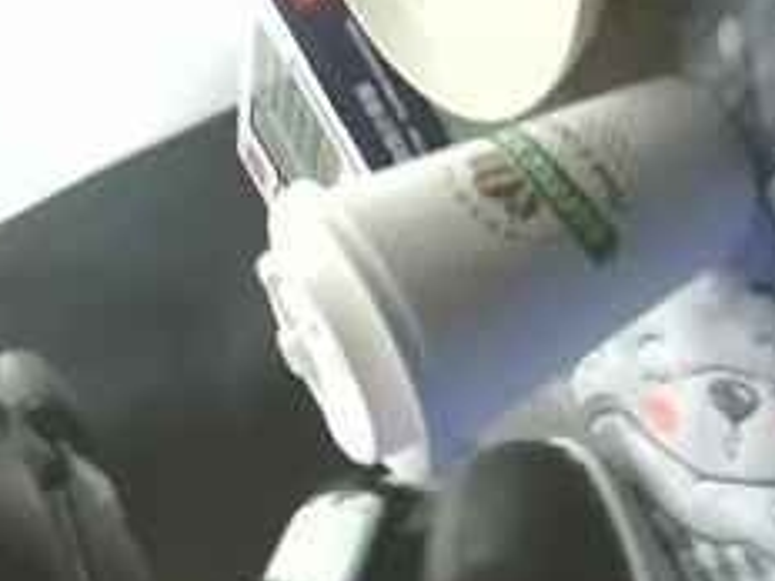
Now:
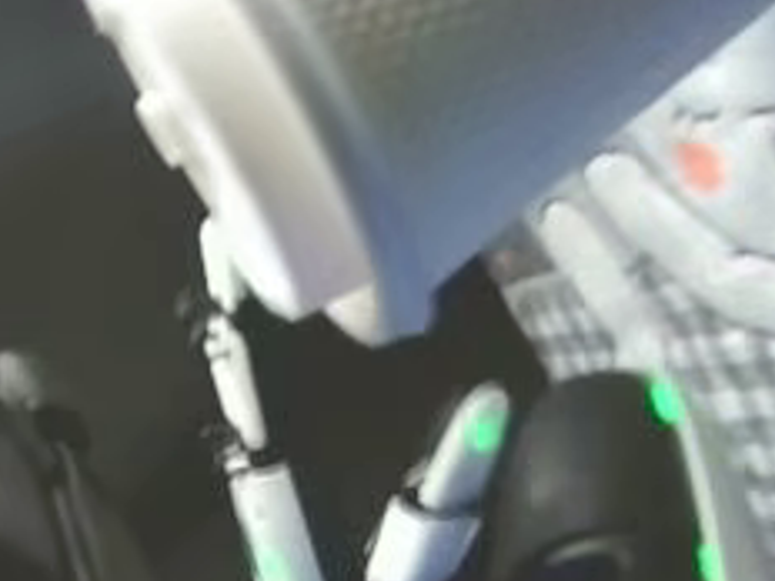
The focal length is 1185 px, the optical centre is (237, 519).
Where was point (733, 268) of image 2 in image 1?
[695, 492]
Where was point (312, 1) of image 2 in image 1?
[392, 267]
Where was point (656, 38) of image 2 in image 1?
[593, 300]
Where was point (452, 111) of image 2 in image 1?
[470, 331]
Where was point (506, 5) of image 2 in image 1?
[501, 275]
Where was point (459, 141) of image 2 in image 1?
[475, 349]
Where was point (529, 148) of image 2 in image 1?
[518, 358]
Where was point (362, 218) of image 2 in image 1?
[418, 389]
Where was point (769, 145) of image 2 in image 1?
[705, 395]
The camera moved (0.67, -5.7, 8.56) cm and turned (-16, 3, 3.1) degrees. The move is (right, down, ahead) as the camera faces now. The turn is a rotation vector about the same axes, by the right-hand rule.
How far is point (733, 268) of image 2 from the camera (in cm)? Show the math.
Match in image 1: (695, 492)
Lens distortion: too large to triangulate
Estimated depth ≈ 26.0 cm
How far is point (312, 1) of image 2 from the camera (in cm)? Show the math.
Match in image 1: (392, 267)
Lens distortion: too large to triangulate
Estimated depth ≈ 12.3 cm
